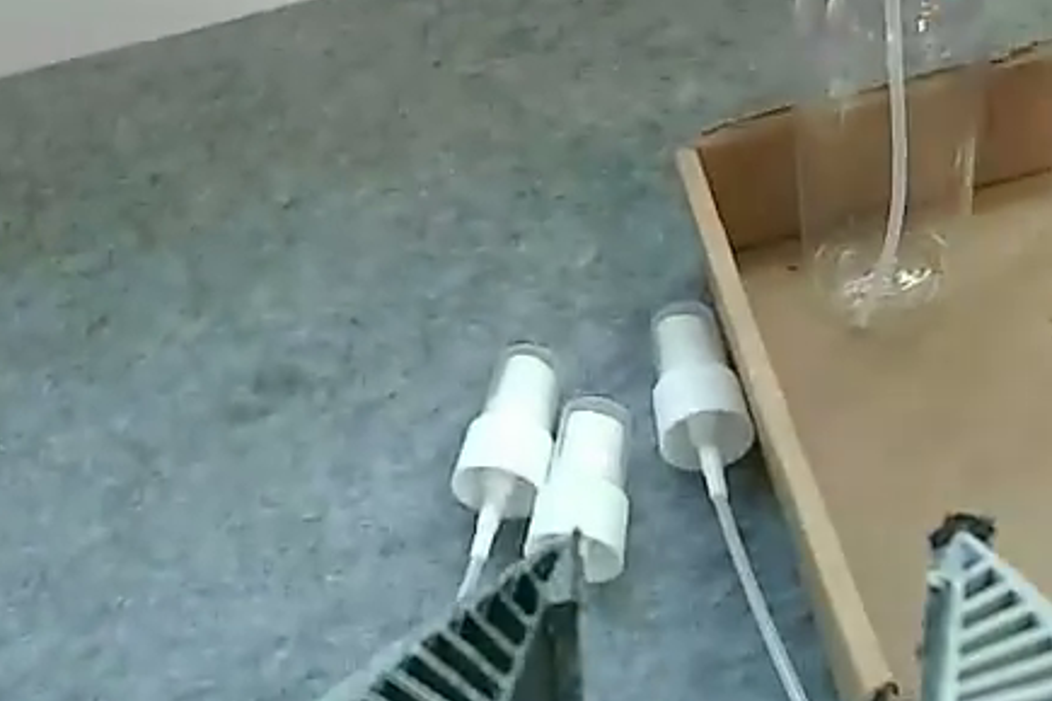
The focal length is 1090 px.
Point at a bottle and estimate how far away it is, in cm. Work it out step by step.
Position in the image: (888, 3)
Opposite edges: (807, 78), (976, 75)
Size in pixels = sqrt((976 - 807)**2 + (78 - 75)**2) = 169 px
Actual size ~ 3.6 cm
Distance from the camera = focal length * actual size / size in pixels = 1090 * 3.6 / 169 = 23.2 cm
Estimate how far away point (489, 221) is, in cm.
33.7
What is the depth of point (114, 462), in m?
0.30
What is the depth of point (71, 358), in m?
0.33
